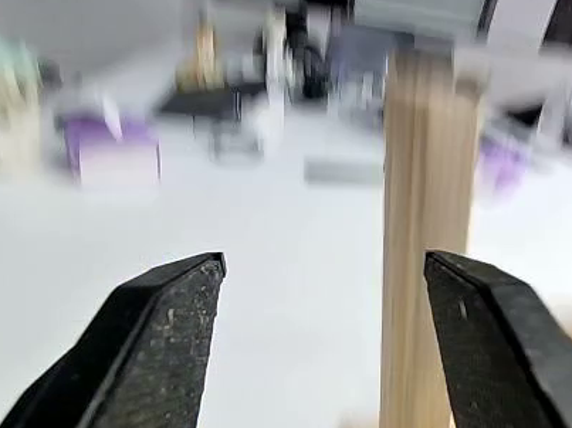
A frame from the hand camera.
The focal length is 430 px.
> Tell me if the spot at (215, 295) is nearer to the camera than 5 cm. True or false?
false
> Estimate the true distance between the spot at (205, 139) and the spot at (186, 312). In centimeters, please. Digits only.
73.1
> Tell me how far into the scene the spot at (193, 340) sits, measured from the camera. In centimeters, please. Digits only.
8.4
